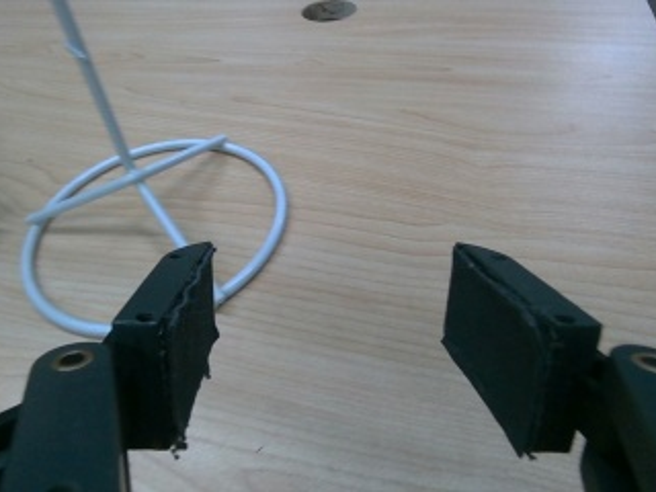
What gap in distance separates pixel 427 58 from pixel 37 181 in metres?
0.27

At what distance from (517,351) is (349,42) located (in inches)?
12.83

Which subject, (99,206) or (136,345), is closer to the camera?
(136,345)

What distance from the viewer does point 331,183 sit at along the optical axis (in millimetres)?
240

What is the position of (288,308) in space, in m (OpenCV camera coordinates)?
(-0.017, 0.026, 0.187)

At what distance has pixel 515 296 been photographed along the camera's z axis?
0.08m

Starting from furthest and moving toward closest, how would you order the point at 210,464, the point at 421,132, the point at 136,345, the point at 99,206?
the point at 421,132 → the point at 99,206 → the point at 210,464 → the point at 136,345

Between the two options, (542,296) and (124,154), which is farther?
(124,154)

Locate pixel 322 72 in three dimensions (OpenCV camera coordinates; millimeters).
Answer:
(-4, -125, 321)

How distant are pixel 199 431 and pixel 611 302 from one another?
0.17 m

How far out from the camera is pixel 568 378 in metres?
0.07

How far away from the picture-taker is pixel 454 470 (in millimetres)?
144

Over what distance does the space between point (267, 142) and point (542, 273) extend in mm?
164

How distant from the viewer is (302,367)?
0.17 m

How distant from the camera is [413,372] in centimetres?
16.7

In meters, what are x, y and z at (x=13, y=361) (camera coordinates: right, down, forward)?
(-0.131, 0.049, 0.175)

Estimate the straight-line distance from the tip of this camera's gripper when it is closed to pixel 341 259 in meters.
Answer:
0.09

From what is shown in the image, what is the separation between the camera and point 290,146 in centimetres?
26.4

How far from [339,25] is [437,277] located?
0.885 ft

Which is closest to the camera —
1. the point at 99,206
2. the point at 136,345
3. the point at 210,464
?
the point at 136,345

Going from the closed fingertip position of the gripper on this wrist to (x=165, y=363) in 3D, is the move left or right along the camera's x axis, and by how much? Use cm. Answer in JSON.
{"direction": "left", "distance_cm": 2.6}

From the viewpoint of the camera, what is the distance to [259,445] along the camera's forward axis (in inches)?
5.94

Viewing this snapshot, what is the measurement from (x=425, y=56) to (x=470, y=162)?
4.88 inches

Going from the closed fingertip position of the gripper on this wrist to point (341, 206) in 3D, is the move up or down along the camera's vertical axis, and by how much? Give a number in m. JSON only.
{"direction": "up", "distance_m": 0.027}

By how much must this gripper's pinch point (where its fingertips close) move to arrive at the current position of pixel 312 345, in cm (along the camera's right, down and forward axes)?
(-0.6, 3.3, 6.3)

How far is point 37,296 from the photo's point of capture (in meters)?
0.19

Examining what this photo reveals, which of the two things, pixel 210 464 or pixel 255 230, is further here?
pixel 255 230
